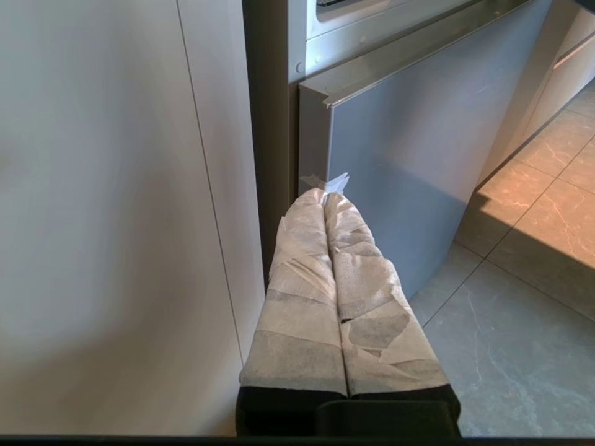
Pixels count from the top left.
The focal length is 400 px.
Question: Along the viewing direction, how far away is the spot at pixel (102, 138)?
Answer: That's 32 centimetres.

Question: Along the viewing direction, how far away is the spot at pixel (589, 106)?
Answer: That's 197 centimetres.

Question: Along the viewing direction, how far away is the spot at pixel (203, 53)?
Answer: That's 35 centimetres.

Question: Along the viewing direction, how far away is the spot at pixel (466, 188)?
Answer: That's 97 centimetres.

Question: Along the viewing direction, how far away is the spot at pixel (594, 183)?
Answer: That's 157 centimetres.

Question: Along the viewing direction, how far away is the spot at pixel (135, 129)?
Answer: That's 34 centimetres.

